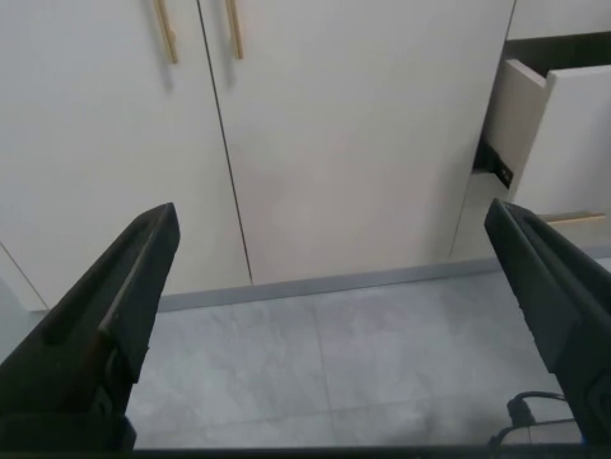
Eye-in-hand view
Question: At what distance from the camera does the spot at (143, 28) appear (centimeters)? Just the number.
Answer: 49.7

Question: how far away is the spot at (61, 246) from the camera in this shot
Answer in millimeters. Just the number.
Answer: 716

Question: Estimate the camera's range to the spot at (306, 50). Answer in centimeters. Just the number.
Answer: 54.3

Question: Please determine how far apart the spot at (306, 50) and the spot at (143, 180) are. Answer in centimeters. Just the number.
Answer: 31.7

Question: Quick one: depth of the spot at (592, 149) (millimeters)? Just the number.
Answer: 585

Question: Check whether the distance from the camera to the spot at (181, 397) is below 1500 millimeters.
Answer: yes

